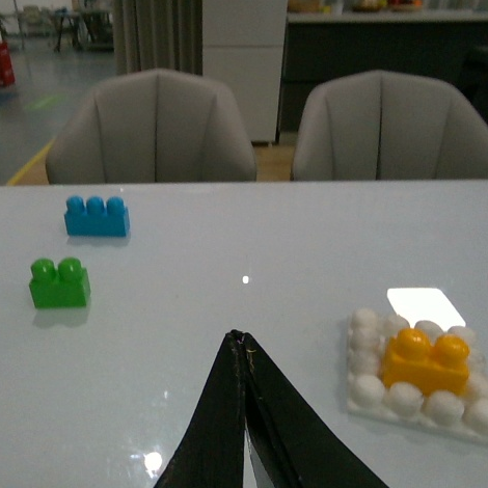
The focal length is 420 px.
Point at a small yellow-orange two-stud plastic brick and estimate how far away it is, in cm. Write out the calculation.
Position in the image: (435, 368)
Edge pixels: (422, 392), (429, 343)
Span in pixels = sqrt((429 - 422)^2 + (392 - 343)^2) = 49 px
Real span: about 4.5 cm
Distance from the camera = focal length * real span / span in pixels = 420 * 4.5 / 49 = 38.6 cm
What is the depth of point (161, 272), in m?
0.581
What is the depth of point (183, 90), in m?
0.991
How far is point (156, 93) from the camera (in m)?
1.010
